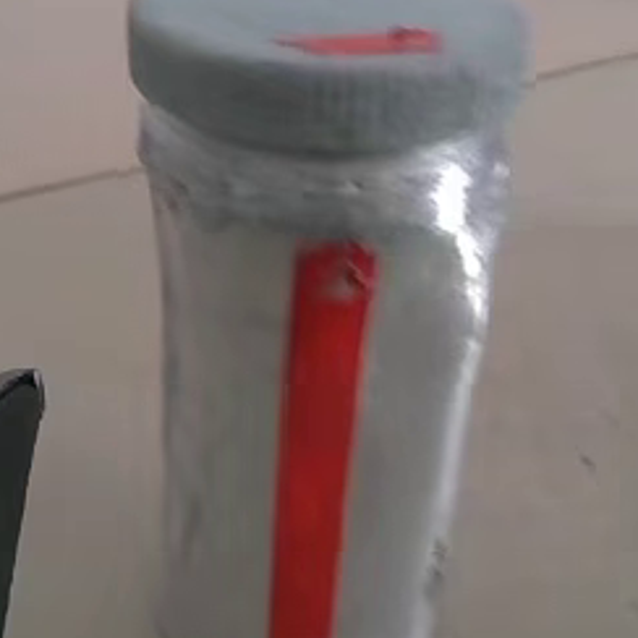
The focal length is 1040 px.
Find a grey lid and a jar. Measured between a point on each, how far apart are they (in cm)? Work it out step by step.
Grey lid: at (328, 37), depth: about 12.7 cm
Jar: at (328, 369), depth: about 14.4 cm
Offset in the image plane: about 4.1 cm
Depth offset = 14.4 - 12.7 = 1.7 cm
Distance = sqrt(offset in the image plane^2 + depth offset^2) = sqrt(4.1^2 + 1.7^2) = 4.4 cm
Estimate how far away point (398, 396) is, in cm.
15.2
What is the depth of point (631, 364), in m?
0.256
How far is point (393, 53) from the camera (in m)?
0.125
